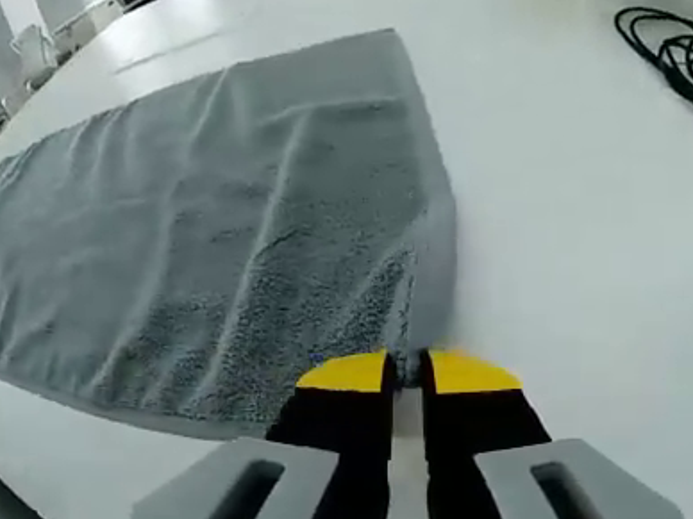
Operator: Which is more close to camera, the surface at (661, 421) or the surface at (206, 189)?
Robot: surface at (661, 421)
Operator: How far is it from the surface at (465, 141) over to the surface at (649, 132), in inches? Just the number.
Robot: 5.3
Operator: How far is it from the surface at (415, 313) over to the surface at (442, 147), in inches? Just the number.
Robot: 4.4
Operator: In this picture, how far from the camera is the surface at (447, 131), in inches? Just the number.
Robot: 8.8
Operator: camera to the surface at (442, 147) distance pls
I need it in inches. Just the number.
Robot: 8.6
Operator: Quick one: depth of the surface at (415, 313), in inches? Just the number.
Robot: 6.4
